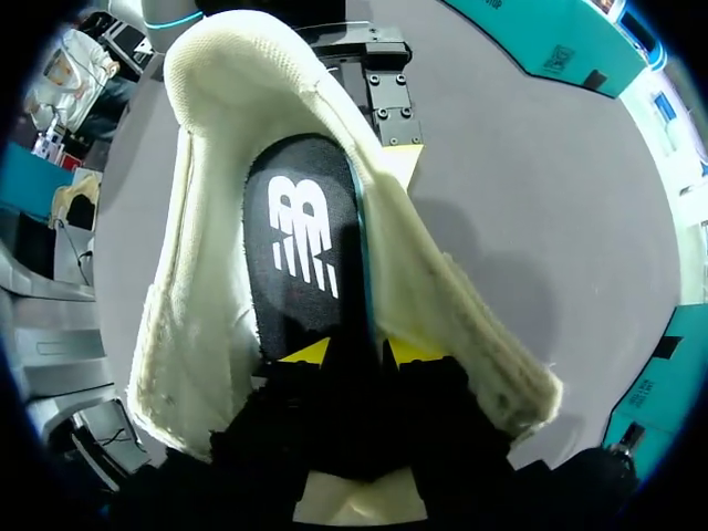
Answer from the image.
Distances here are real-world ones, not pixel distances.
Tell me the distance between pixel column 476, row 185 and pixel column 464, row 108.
71 mm or so.
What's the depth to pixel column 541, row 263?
129 mm.
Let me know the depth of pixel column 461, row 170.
Pixel column 461, row 170 sits about 142 mm away.
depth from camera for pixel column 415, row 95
The camera is 153 mm from pixel column 415, row 95.
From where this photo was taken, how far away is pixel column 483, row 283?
It's roughly 132 mm from the lens.
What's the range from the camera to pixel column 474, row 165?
It's roughly 142 mm from the lens.
